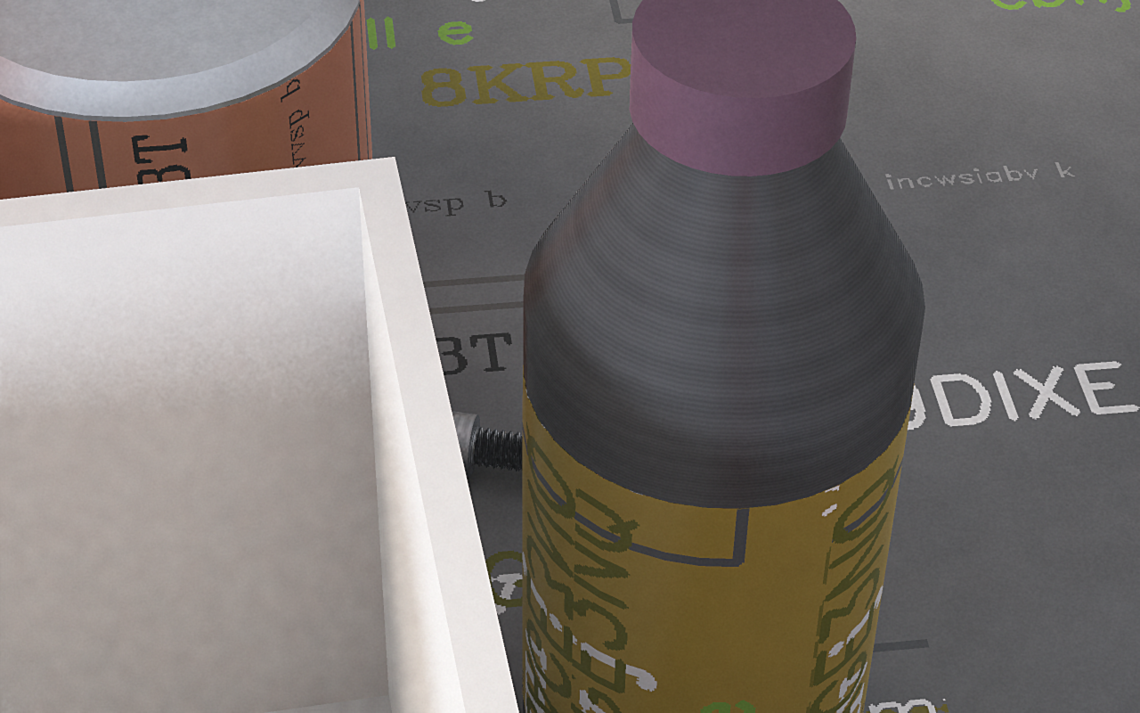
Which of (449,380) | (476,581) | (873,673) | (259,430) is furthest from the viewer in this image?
(449,380)

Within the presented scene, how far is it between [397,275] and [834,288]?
0.061 metres

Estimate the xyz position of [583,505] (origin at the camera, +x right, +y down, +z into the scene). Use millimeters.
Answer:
(2, 22, 355)

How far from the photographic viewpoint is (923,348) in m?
0.504

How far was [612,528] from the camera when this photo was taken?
354 millimetres

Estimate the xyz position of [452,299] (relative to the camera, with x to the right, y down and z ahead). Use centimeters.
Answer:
(-2.5, -1.2, 51.2)

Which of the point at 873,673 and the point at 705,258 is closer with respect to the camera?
the point at 705,258

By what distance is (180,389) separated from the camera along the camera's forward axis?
1.218ft

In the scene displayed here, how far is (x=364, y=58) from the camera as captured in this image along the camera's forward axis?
1.379 feet

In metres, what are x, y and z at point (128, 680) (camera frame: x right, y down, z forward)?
(-0.076, 0.056, 0.415)

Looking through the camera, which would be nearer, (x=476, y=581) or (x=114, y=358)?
(x=476, y=581)

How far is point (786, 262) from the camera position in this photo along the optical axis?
329mm

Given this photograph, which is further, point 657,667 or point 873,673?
point 873,673

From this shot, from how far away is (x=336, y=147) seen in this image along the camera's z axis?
414 millimetres

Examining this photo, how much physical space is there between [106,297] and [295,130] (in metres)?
0.058

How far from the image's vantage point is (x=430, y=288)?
0.515m

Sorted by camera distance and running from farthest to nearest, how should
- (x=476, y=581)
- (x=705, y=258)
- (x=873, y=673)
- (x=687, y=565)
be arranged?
1. (x=873, y=673)
2. (x=687, y=565)
3. (x=705, y=258)
4. (x=476, y=581)

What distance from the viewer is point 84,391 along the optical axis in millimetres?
368

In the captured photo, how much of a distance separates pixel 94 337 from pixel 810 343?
0.108 m

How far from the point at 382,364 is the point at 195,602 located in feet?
0.260

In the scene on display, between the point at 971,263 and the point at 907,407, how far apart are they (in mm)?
173

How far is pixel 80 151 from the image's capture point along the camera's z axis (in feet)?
1.280

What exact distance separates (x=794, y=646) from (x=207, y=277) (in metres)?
0.105
